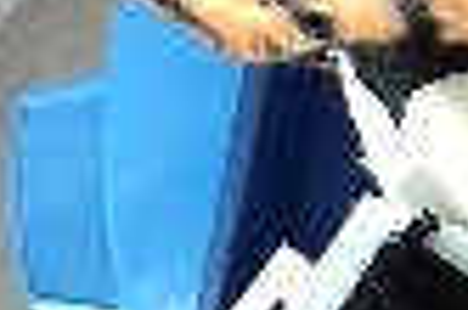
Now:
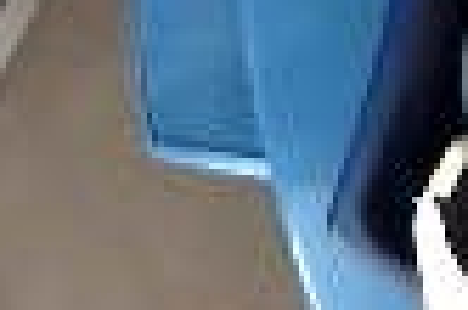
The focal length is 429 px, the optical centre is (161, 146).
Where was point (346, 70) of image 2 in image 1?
[188, 287]
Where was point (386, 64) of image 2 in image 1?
out of view
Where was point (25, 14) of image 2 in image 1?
out of view
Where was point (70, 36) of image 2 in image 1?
out of view
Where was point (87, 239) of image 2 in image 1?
out of view
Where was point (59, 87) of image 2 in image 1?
out of view
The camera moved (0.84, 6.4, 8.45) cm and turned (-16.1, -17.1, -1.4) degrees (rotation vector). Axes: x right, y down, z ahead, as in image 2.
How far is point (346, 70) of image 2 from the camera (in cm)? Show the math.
In image 1: (188, 287)
Lens distortion: too large to triangulate
Depth ≈ 23.9 cm
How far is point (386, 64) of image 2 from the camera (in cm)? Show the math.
In image 1: out of view, so can't triangulate
Depth ≈ 13.0 cm
